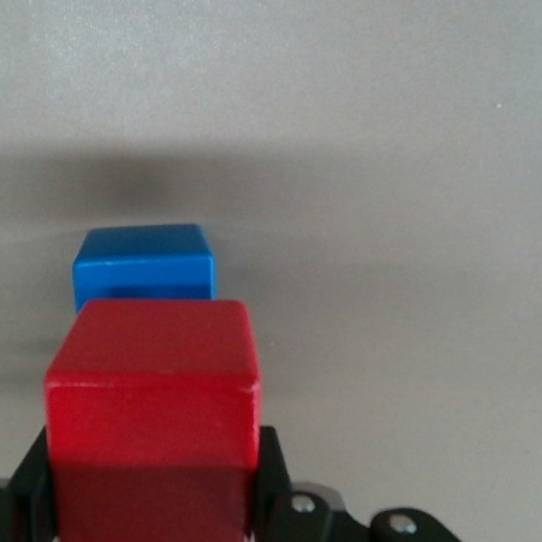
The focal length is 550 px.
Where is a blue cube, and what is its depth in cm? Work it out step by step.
Location: (143, 261)
Endpoints: (72, 271), (213, 258)
Apparent span = √((213 − 72)² + (271 − 258)²) = 142 px
Real span ≈ 4.9 cm
Distance = focal length × real span ÷ apparent span = 550 × 4.9 ÷ 142 = 19.0 cm
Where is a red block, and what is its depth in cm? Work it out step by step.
Location: (153, 384)
Endpoints: (48, 424), (258, 424)
Apparent span = 258 − 48 = 210 px
Real span ≈ 4.9 cm
Distance = focal length × real span ÷ apparent span = 550 × 4.9 ÷ 210 = 12.8 cm
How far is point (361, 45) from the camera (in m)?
0.22
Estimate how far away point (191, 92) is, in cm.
22.1
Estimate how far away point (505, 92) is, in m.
0.23
